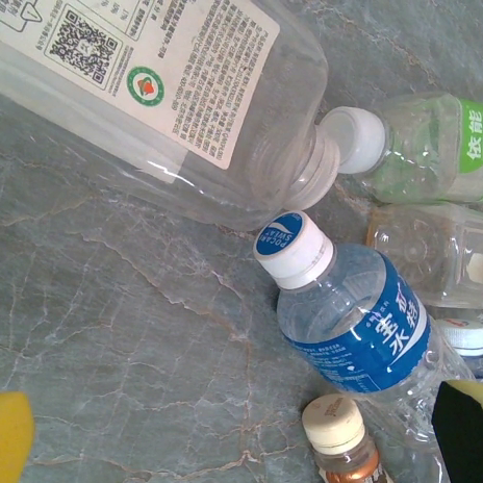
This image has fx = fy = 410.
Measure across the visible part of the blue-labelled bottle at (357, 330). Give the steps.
Physical size: about 5.7 cm
Edge pixels: (319, 370), (404, 282)
Size in the image = sqrt((404 - 319)^2 + (370 - 282)^2) = 122 px
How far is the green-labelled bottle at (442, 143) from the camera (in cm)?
20.9
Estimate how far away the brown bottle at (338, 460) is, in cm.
22.2
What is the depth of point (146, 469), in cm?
19.1
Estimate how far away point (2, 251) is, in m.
0.15
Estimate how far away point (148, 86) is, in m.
0.13
